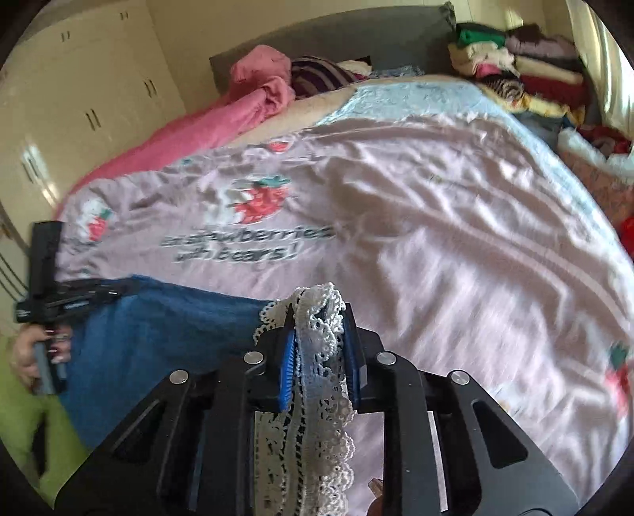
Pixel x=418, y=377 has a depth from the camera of 6.4 cm.
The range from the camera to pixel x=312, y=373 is 8.6 cm.
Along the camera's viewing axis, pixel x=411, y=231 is 20.2 cm out.
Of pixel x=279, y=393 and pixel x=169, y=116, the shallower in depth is pixel x=279, y=393.
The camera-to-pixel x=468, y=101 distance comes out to 58.1 cm.
